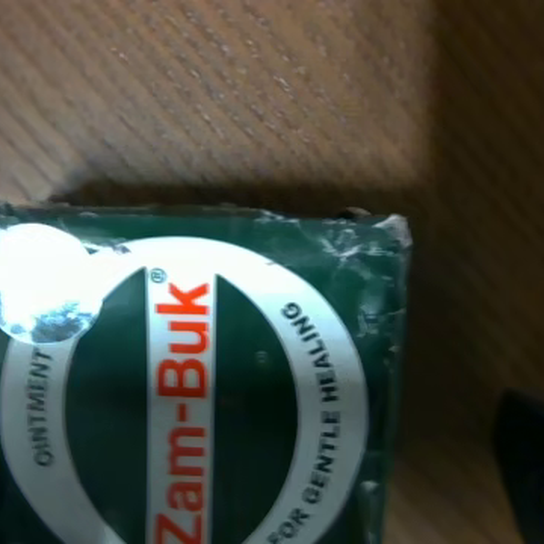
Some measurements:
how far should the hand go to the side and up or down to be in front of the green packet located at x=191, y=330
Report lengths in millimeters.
left 7 millimetres, up 34 millimetres
